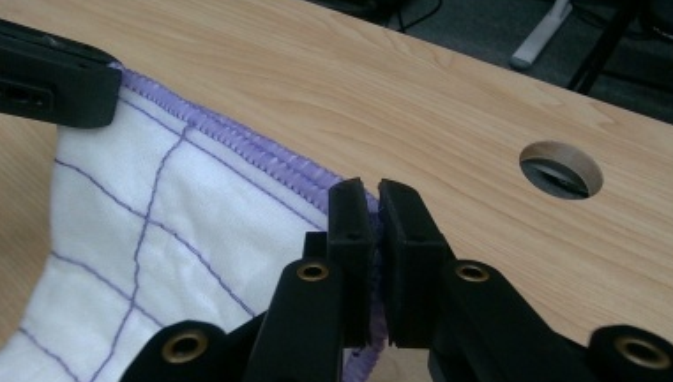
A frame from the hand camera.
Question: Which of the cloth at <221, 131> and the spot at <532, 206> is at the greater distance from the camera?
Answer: The spot at <532, 206>.

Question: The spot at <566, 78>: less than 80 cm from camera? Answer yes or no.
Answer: No.

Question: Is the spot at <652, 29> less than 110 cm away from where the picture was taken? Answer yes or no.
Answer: Yes.

